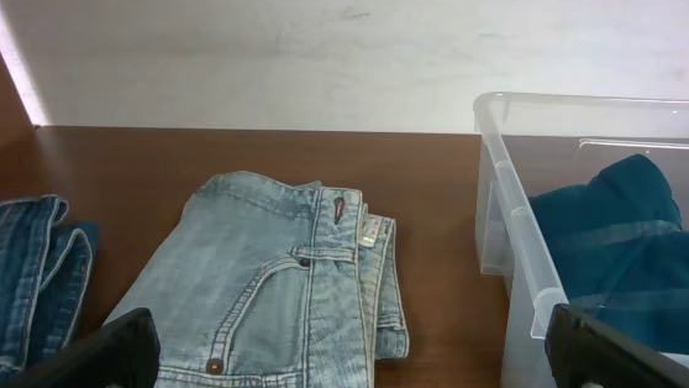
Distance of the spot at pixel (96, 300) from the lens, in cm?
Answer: 33.6 cm.
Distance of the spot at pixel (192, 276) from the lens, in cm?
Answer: 30.3 cm.
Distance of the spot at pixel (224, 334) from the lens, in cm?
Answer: 25.3 cm.
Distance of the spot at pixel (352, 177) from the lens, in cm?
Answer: 50.9 cm.
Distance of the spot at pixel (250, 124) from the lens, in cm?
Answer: 64.7 cm.
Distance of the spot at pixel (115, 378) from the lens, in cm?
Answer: 8.1 cm.
